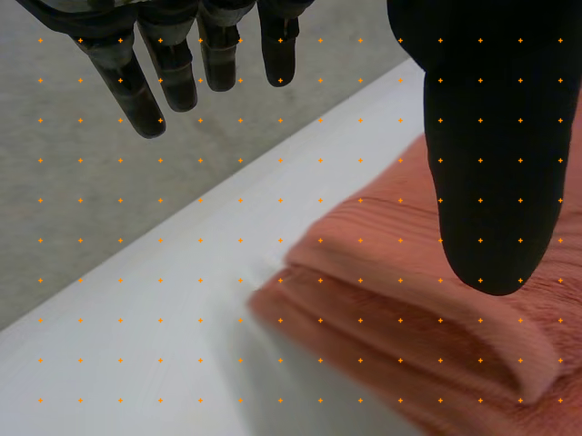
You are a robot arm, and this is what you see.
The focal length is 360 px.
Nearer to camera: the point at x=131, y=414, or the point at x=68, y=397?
The point at x=131, y=414.
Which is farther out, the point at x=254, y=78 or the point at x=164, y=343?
The point at x=254, y=78.
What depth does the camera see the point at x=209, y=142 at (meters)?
0.68 m.
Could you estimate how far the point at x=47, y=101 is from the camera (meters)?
0.56 m.
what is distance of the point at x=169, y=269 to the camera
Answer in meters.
0.44 m.
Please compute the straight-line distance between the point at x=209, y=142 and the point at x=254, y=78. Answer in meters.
0.16 m.
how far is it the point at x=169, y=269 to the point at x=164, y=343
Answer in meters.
0.15 m.
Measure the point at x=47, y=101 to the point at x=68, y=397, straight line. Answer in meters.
0.47 m.
